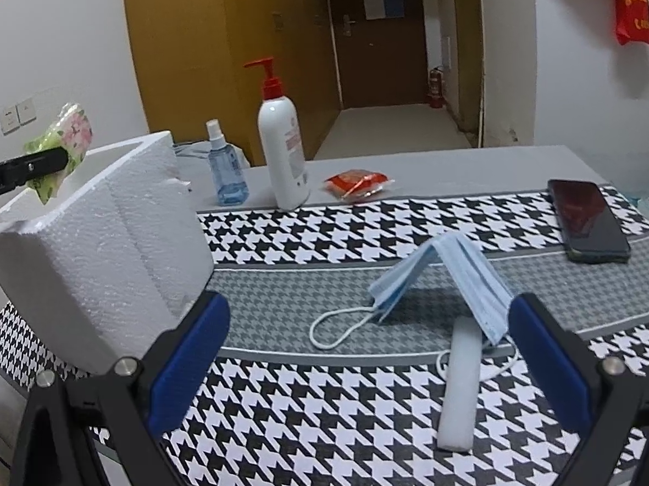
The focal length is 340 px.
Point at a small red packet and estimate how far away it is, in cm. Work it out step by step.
Location: (356, 184)
Endpoints: (328, 190), (388, 178)
Size in pixels = sqrt((388 - 328)^2 + (190 - 178)^2) = 61 px
Real size ≈ 8.5 cm
Depth = focal length * real size / size in pixels = 340 * 8.5 / 61 = 47.4 cm
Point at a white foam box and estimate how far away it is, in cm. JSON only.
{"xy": [106, 266], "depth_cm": 18.1}
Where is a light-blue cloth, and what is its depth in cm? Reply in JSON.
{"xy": [484, 293], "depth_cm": 23.3}
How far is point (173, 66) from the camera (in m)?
1.331
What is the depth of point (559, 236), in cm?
33.0
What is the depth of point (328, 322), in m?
0.271
